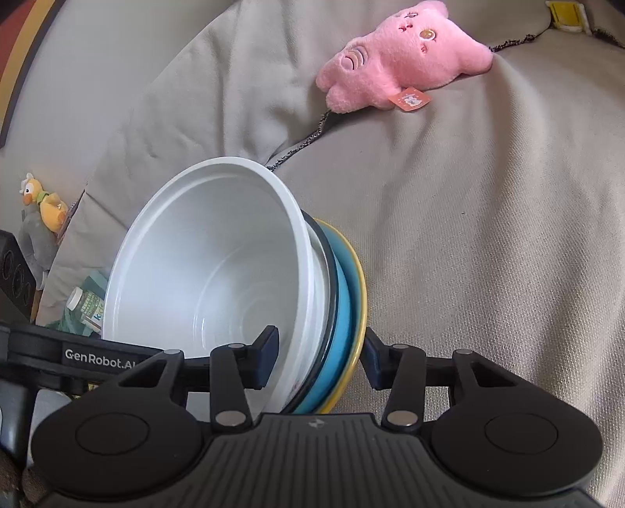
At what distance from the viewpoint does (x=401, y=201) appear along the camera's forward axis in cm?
22.9

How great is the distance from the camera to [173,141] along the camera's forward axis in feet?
1.51

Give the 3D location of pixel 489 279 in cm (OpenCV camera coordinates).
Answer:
(10.1, 0.9, 15.1)

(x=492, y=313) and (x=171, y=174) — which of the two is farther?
(x=171, y=174)

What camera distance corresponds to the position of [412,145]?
261 mm

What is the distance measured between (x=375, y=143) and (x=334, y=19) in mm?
241

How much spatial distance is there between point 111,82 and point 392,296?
86.9cm

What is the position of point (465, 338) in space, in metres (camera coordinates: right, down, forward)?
(0.083, 0.042, 0.145)

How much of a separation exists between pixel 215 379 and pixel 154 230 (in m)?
0.11

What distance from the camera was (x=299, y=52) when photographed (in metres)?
0.37

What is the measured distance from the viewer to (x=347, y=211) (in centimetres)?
26.9

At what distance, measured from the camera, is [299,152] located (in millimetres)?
430

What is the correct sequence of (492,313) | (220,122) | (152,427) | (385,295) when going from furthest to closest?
1. (220,122)
2. (385,295)
3. (492,313)
4. (152,427)

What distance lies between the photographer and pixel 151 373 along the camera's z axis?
72mm

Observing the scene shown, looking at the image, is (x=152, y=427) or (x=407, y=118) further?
(x=407, y=118)

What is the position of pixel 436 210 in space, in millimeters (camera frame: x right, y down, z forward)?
(89, -40, 204)

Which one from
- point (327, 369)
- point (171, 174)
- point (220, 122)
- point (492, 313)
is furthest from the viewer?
point (171, 174)

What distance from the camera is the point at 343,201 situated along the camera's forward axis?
0.28 m

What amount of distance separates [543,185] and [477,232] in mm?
64

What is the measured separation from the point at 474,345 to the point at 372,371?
80 millimetres

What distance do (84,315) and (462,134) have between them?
77.6 cm

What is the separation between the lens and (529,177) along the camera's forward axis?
15.8cm

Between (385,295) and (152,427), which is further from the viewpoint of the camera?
(385,295)
